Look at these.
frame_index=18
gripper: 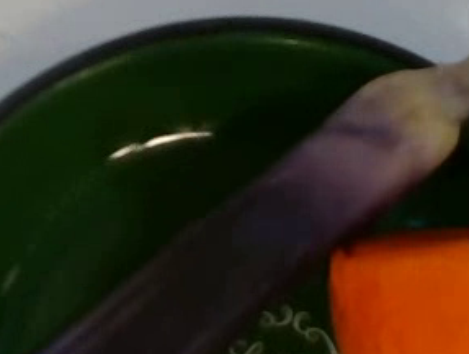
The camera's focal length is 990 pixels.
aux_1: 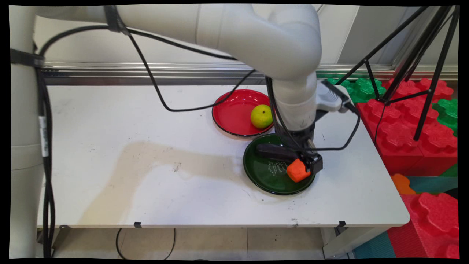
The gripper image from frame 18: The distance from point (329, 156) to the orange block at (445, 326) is 2 inches.
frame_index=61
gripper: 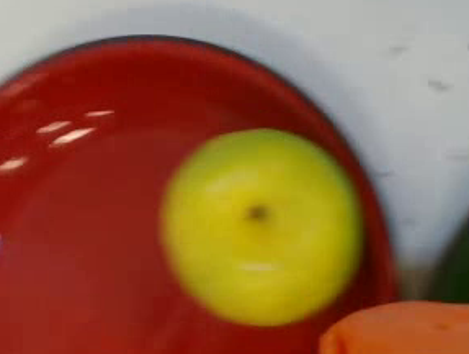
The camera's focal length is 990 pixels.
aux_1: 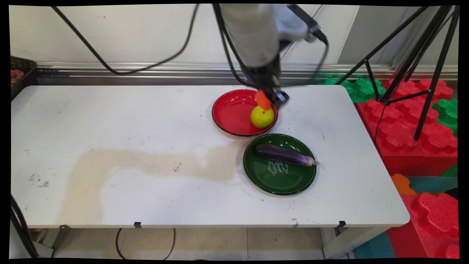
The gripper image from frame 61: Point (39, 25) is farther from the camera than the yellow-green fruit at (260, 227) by 4 inches.
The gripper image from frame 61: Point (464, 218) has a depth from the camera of 17 inches.
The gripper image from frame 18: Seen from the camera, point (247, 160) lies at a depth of 12 inches.
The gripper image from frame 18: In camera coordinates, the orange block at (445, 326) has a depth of 10 inches.
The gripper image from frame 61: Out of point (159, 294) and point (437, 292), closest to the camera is point (437, 292).
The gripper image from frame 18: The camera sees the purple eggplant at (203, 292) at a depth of 10 inches.
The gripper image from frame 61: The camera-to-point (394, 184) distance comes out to 18 inches.
